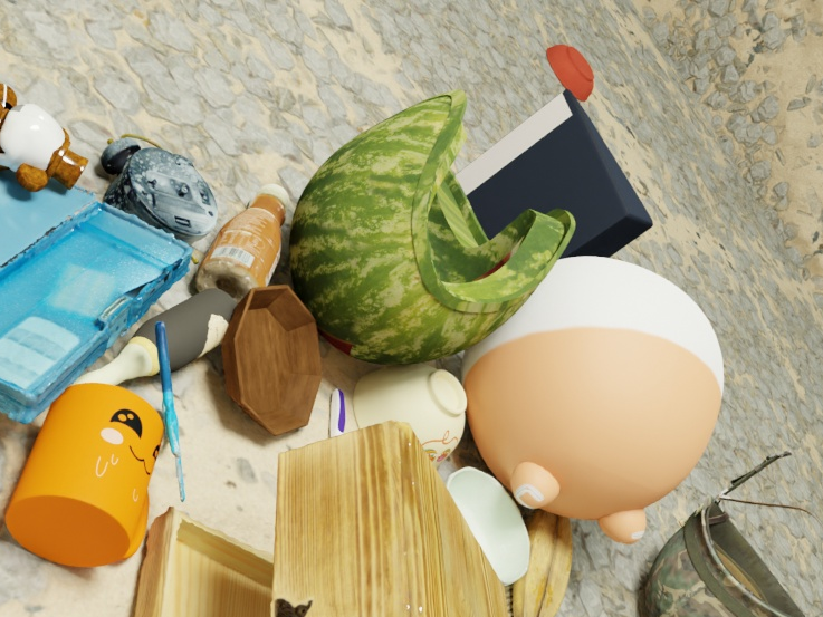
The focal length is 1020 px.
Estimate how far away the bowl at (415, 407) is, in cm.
99.9
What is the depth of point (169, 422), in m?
0.721
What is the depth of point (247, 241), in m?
0.908
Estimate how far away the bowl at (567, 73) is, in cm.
193.3
